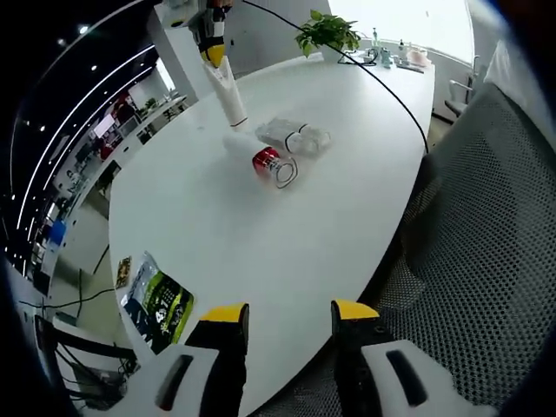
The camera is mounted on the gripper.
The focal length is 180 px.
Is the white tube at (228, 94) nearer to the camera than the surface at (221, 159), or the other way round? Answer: The white tube at (228, 94)
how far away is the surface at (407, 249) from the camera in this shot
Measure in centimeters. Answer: 16.4 cm
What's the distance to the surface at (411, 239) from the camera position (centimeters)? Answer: 16.8 cm
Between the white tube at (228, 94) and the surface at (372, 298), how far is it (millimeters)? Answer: 376 mm
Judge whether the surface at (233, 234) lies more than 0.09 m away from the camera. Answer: Yes
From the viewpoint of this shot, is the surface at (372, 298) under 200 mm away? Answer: Yes
